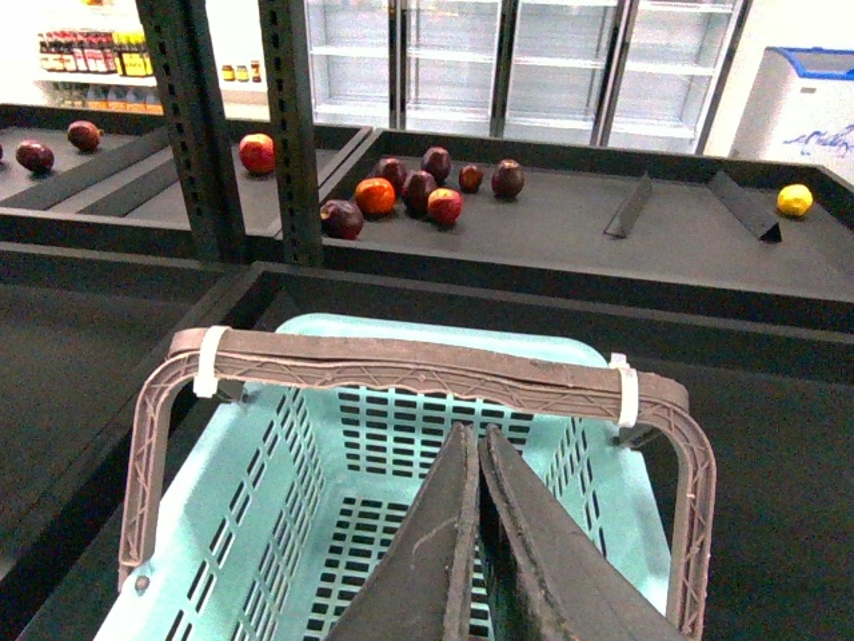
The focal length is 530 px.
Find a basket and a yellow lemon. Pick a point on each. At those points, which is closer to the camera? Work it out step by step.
Basket: pixel (267, 481), depth ≈ 40.7 cm
Yellow lemon: pixel (795, 199), depth ≈ 120.9 cm
Comparison: 40.7 < 120.9
Closer to the camera: basket
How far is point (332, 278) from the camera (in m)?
0.788
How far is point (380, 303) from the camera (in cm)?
79.4
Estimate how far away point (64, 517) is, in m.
0.455
